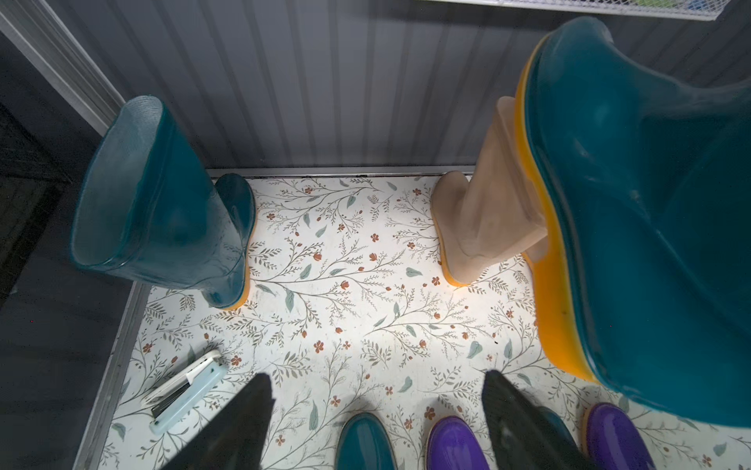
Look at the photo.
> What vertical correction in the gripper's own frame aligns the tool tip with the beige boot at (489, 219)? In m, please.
down by 0.05
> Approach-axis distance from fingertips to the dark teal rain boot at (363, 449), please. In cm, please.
12
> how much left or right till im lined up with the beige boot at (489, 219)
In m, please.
right by 0.15
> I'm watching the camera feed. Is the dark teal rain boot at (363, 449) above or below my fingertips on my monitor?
below
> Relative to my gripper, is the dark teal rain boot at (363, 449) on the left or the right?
left
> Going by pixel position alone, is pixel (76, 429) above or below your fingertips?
below
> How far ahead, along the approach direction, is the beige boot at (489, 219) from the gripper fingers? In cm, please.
25
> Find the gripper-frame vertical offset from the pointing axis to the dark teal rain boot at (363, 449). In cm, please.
down by 30
